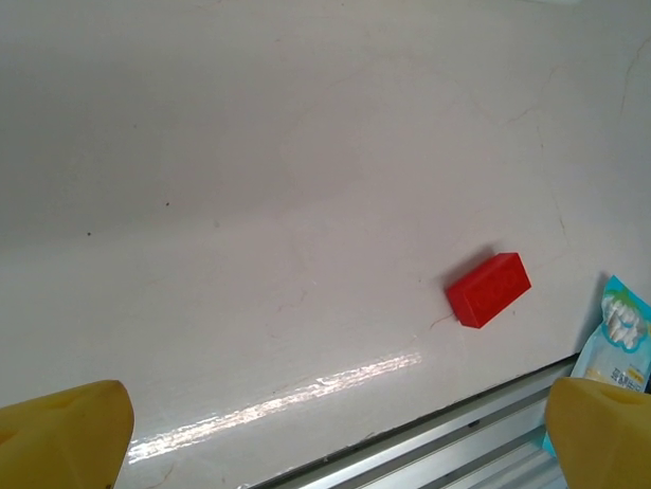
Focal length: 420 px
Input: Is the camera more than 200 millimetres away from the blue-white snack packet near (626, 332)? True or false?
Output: True
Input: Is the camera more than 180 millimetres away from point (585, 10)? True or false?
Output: True
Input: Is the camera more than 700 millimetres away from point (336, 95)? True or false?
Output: False
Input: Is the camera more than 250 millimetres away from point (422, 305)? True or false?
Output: True
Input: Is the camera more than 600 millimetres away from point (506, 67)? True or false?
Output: False
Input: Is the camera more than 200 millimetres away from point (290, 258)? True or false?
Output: True
